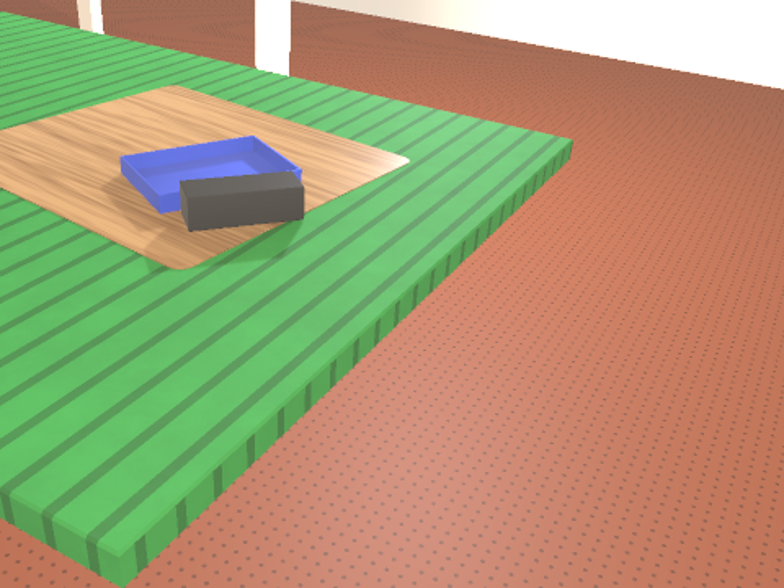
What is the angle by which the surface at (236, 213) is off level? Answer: approximately 90°
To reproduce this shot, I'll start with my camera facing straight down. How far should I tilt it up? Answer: approximately 60°
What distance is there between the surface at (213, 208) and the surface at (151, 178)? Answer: approximately 138 mm
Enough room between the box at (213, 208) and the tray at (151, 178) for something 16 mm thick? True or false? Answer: false
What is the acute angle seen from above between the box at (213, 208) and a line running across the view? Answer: approximately 22°
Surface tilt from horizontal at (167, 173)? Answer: approximately 1°
